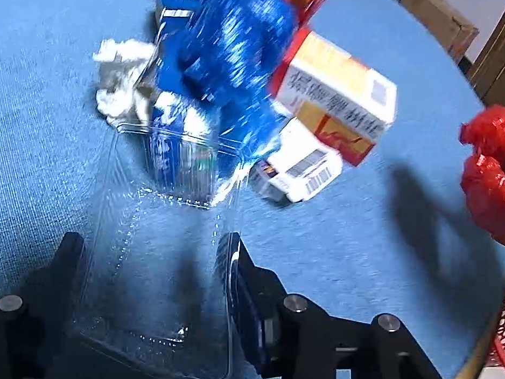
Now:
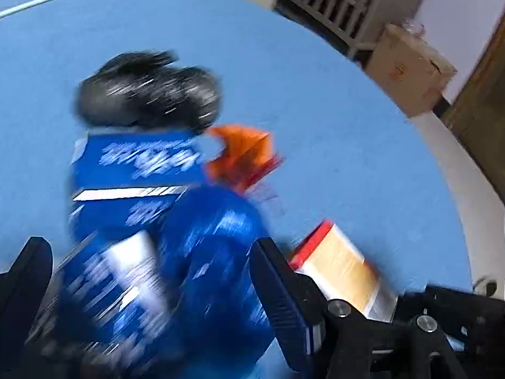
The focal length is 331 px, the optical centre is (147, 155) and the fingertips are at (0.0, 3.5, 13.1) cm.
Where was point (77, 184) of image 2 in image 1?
[162, 9]
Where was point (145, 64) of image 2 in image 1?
out of view
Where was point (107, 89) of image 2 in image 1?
out of view
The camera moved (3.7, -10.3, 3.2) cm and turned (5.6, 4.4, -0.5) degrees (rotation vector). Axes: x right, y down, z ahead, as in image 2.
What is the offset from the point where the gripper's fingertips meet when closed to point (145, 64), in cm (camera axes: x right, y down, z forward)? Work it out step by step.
Match in image 1: out of view, so can't triangulate
Depth by eye ≈ 27.0 cm
Right of the camera ≈ -0.2 cm
Down from the camera ≈ -7.6 cm
From the fingertips = (right, down, depth) − fingertips = (-0.2, -7.6, 27.0) − (0.0, 3.5, 13.1) = (-0.2, -11.1, 13.9) cm
Between the fingers? no
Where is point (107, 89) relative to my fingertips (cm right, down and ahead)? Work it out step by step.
Match in image 1: out of view, so can't triangulate
Depth by eye ≈ 26.6 cm
Right of the camera = (x − centre x) × depth / focal length = (107 − 147) × 26.6 / 331 = -3.2 cm
Down from the camera = (y − centre y) × depth / focal length = (89 − 155) × 26.6 / 331 = -5.3 cm
From the fingertips = (right, down, depth) − fingertips = (-3.2, -5.3, 26.6) − (0.0, 3.5, 13.1) = (-3.2, -8.8, 13.5) cm
Between the fingers? no
